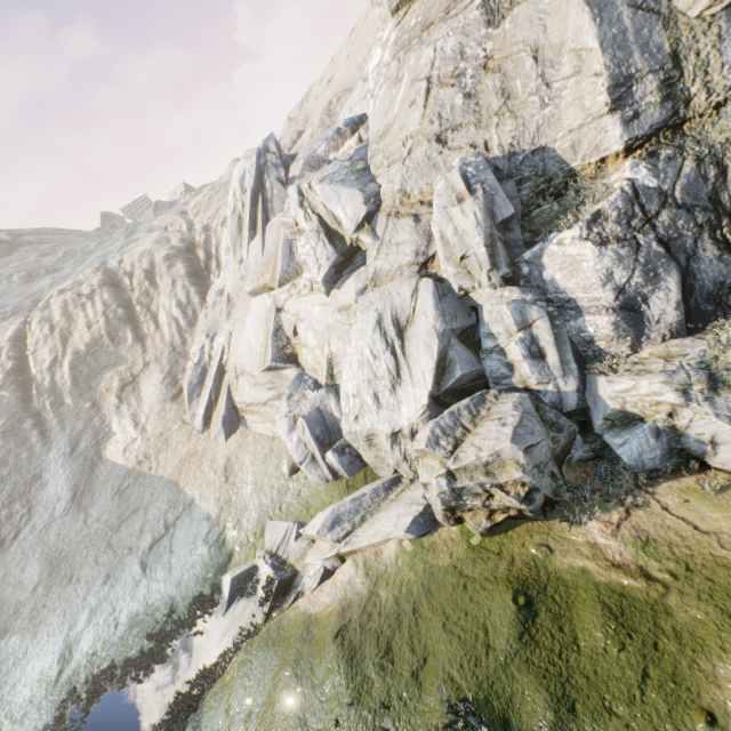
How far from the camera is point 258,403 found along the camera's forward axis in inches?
744

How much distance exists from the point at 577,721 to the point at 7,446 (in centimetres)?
3265

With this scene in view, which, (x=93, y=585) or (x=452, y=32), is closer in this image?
(x=452, y=32)

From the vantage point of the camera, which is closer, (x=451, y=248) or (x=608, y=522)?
(x=608, y=522)

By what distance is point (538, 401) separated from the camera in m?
9.68

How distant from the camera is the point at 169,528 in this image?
55.9ft

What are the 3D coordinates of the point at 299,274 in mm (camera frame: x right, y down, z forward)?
(-3229, -4464, 17969)

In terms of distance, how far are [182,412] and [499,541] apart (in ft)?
65.9

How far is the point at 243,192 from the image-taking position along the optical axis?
2189 cm

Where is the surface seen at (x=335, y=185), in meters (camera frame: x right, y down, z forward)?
(-1.26, -7.48, 15.20)

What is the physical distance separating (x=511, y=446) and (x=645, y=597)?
331 cm

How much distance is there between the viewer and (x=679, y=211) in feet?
29.4

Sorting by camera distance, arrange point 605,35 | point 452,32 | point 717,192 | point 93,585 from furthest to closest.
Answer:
point 93,585
point 452,32
point 605,35
point 717,192

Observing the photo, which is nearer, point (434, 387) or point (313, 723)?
point (313, 723)

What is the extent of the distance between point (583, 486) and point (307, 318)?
1249 cm

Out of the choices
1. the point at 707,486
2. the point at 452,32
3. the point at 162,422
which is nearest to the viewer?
the point at 707,486

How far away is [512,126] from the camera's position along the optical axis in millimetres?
11391

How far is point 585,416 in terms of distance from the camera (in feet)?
32.4

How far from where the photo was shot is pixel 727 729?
478 cm

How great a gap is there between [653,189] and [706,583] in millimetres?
8713

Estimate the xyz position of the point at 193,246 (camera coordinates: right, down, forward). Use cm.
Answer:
(-1699, -1180, 3612)

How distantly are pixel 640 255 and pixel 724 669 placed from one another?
8278 mm

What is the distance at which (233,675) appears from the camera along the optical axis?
32.0 ft
